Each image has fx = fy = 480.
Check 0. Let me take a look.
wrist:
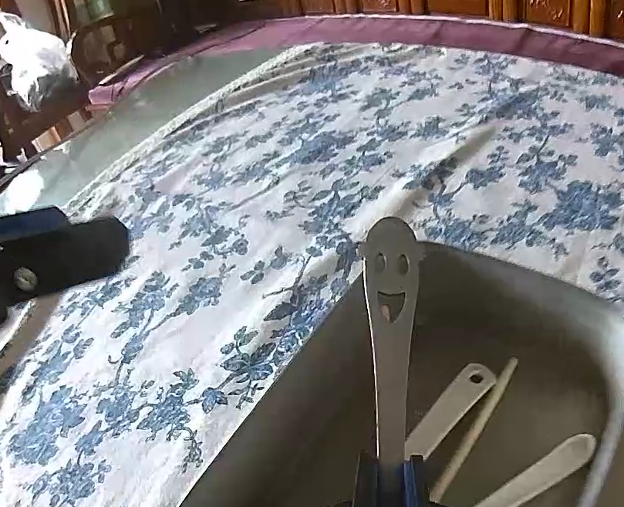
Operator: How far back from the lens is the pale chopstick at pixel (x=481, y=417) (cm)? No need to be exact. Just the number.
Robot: 19
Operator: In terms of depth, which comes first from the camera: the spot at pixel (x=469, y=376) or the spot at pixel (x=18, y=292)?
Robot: spot at pixel (x=18, y=292)
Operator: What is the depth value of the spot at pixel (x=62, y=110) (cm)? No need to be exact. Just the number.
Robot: 155
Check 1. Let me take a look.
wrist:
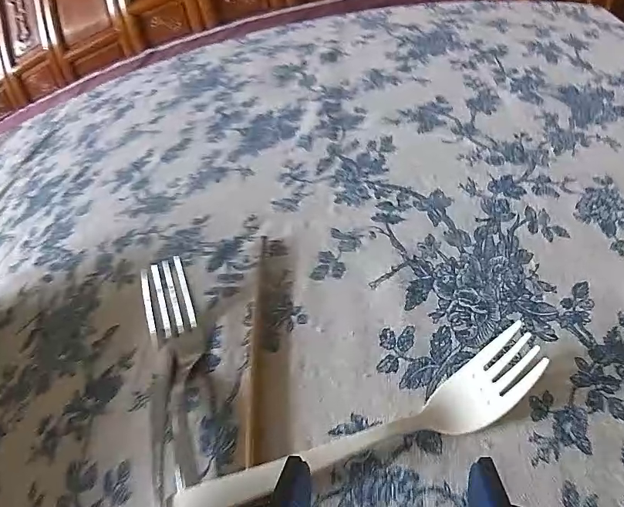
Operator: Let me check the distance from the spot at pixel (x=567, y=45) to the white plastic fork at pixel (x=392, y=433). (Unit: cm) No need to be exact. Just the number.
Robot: 40
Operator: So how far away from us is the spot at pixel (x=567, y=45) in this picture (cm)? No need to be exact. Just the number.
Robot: 37
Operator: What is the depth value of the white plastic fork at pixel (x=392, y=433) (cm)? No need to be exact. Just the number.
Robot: 15
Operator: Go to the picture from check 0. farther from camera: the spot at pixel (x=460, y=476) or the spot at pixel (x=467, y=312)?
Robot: spot at pixel (x=467, y=312)
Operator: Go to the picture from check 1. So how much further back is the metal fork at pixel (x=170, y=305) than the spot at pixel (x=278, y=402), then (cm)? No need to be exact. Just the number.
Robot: 5
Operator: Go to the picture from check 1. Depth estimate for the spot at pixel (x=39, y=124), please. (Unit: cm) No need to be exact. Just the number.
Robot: 61
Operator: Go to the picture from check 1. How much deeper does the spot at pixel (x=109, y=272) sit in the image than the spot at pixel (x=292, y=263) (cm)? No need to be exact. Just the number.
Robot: 4
